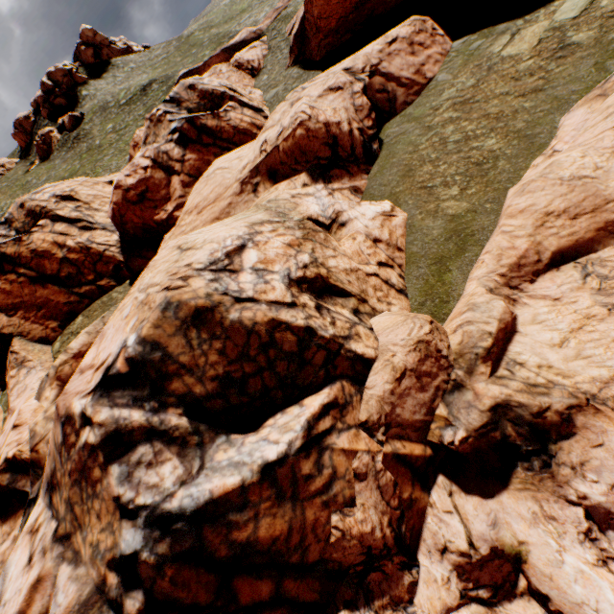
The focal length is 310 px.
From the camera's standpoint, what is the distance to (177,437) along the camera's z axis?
6.98 m

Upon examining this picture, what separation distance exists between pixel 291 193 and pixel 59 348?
20586 millimetres

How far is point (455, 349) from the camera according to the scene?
8219mm

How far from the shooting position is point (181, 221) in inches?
781

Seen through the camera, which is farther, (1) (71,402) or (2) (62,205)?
(2) (62,205)

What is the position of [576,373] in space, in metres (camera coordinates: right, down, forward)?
(6.07, 1.50, 6.92)

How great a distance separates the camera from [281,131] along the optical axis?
16656 millimetres

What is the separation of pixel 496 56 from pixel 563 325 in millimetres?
17054

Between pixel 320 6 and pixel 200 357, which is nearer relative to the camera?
pixel 200 357

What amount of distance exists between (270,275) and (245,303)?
1.13 m

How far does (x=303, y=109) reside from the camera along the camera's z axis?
15992mm

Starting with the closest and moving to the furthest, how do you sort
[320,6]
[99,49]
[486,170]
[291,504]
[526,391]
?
[291,504] → [526,391] → [486,170] → [320,6] → [99,49]

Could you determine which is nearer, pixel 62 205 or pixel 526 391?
pixel 526 391

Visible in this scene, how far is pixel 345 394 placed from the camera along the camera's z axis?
753 centimetres

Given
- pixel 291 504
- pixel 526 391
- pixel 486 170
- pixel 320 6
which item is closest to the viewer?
pixel 291 504

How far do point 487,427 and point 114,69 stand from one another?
82.8 meters

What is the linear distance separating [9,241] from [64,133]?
44.9 metres

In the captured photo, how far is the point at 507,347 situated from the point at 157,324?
29.0 ft

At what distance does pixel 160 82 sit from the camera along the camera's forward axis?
157 ft

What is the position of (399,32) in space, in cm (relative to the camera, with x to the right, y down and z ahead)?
(574, -1705, 1905)

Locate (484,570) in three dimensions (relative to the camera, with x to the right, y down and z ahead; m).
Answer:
(3.85, 5.69, 6.64)

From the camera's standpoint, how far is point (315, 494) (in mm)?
6590

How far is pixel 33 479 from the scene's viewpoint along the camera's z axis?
13625 millimetres
